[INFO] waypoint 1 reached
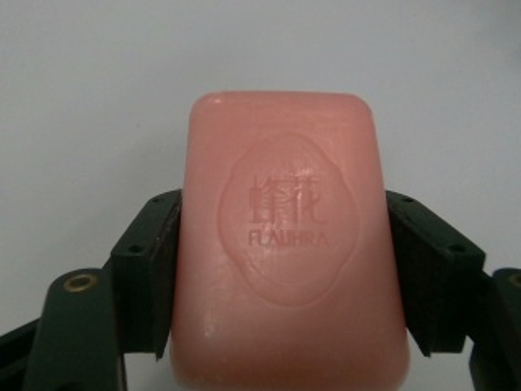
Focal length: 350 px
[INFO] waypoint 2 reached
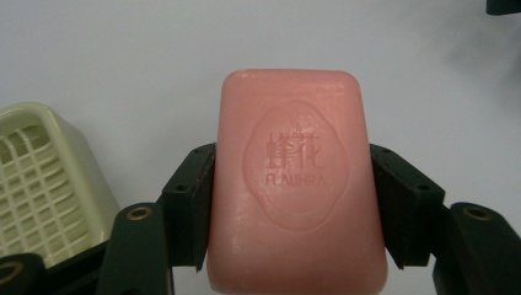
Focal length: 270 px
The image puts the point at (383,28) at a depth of 9.9 in.
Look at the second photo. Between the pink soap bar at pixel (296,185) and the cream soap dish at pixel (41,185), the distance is 6.4 in.
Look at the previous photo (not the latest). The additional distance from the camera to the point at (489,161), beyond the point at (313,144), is 2.7 in.
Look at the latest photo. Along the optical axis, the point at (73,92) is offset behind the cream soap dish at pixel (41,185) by 1.9 in.
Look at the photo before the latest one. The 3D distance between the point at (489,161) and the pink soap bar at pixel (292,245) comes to 4.8 in.
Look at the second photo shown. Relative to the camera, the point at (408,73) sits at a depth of 9.0 in.
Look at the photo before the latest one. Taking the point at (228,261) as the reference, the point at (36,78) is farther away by 3.2 in.
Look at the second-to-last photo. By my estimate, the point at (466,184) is 6.0 in from the camera.
